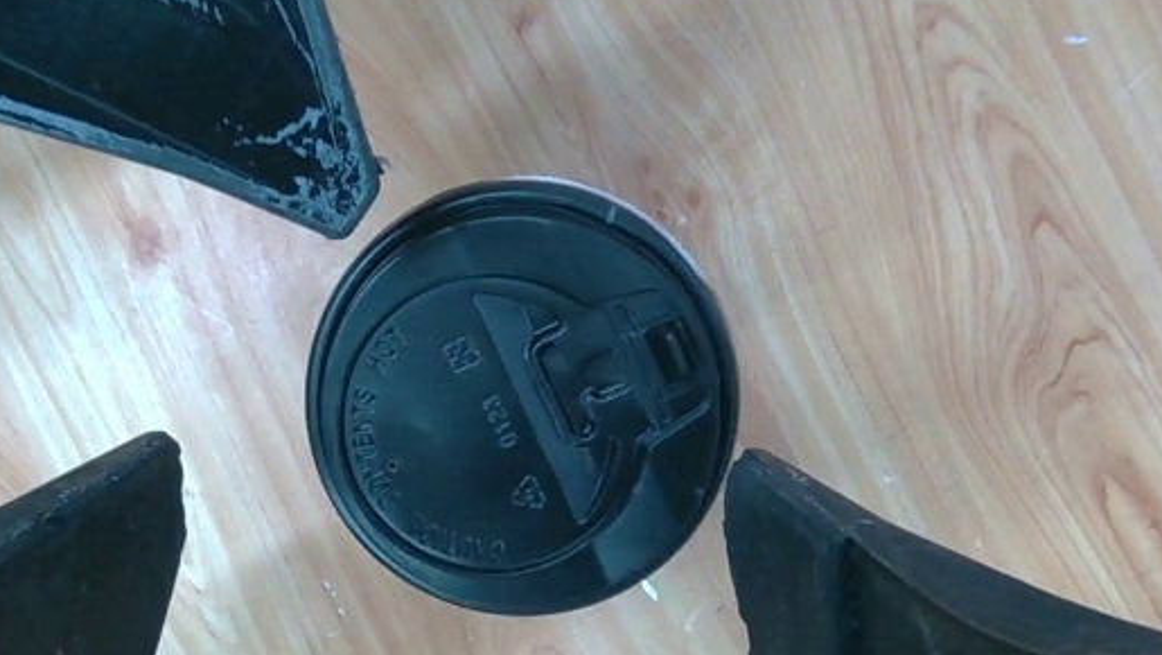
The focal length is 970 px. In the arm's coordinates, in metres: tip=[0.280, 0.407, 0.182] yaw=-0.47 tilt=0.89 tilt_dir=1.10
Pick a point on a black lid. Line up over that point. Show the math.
Black lid: at (524, 391)
Where the gripper would land: (466, 435)
Gap right in the picture ≈ 0.012 m
Gap up in the picture ≈ 0.009 m
Picture right, in the arm's axes = (cos(yaw), sin(yaw)) = (cos(-0.47), sin(-0.47)) = (0.892, -0.453)
Picture up, in the arm's axes = (-sin(yaw), cos(yaw)) = (0.453, 0.892)
Move = gap right × picture right + gap up × picture up = 0.012 × (0.892, -0.453) + 0.009 × (0.453, 0.892) = (0.015, 0.003) m
Target = tip + move = (0.280, 0.407) + (0.015, 0.003) = (0.295, 0.410) m
Length of the move = √(0.015² + 0.003²) = 0.015 m
Already lined up (within 0.02 m)? 0.015 < 0.02, so yes
